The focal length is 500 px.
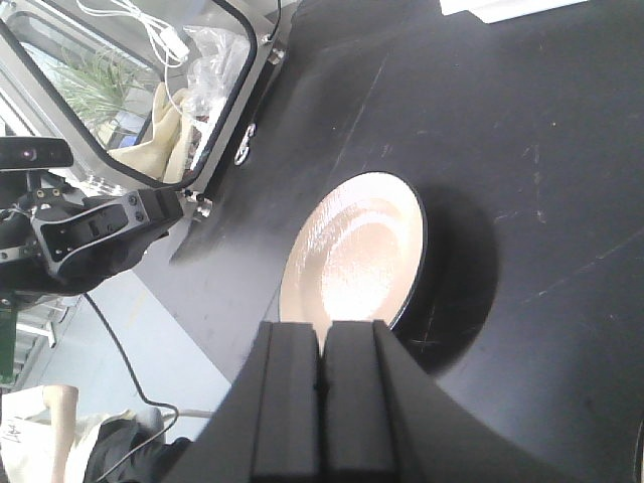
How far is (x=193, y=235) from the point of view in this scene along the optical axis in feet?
3.270

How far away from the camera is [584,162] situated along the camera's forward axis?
0.413 meters

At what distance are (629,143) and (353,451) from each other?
1.318ft

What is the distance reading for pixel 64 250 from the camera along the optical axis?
339 mm

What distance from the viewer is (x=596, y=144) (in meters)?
0.412

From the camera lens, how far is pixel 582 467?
0.319m

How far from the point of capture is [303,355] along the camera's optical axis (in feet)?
0.333

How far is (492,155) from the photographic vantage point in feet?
1.619

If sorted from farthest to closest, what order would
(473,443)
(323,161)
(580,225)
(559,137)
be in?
(323,161)
(559,137)
(580,225)
(473,443)

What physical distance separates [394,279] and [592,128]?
0.212 meters

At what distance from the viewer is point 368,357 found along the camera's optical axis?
102 millimetres

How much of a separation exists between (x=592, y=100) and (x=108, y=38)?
1115 millimetres

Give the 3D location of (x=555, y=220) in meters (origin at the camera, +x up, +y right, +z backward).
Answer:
(0.005, 0.191, -0.410)

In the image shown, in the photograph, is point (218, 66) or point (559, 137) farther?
point (218, 66)

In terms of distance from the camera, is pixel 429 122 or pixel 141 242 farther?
pixel 429 122

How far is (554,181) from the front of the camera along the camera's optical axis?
426 millimetres

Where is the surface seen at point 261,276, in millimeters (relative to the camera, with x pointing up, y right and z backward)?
(-73, -89, -732)

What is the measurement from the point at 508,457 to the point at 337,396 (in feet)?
0.104

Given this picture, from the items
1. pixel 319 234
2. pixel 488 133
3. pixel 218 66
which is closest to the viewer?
pixel 488 133

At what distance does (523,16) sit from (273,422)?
584 mm

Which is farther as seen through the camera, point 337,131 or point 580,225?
point 337,131

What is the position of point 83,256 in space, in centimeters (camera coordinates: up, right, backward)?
(-2.0, -16.2, -34.2)

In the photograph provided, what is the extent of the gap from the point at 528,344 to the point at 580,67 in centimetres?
26.0
